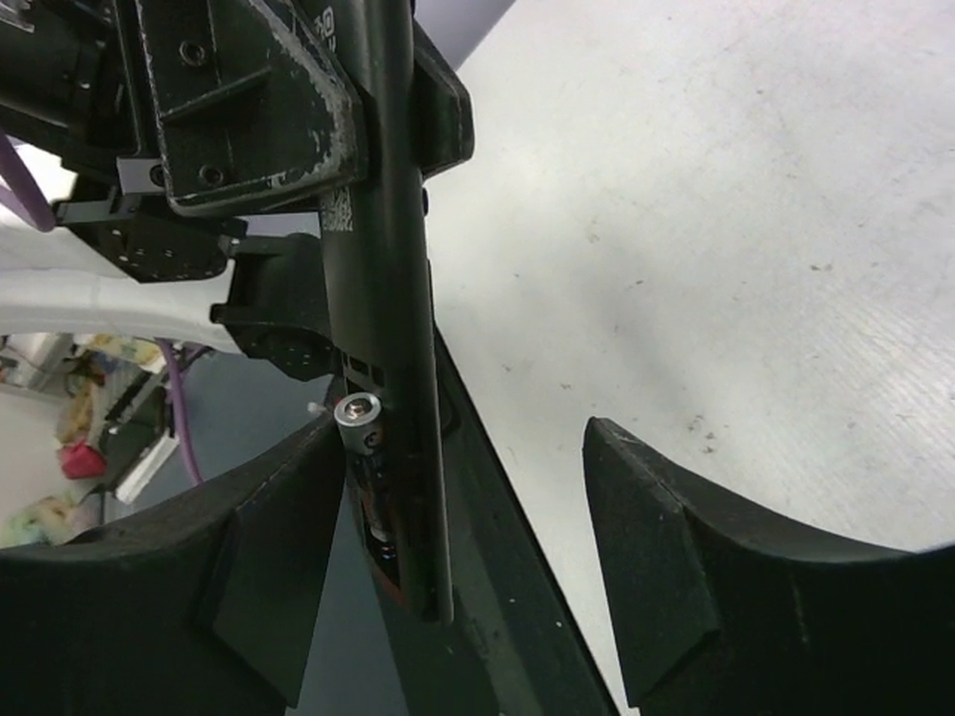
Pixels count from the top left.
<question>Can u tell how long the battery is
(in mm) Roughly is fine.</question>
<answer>It comes to about 13 millimetres.</answer>
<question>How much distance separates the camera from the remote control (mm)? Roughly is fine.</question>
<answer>Estimated at 108 millimetres.</answer>
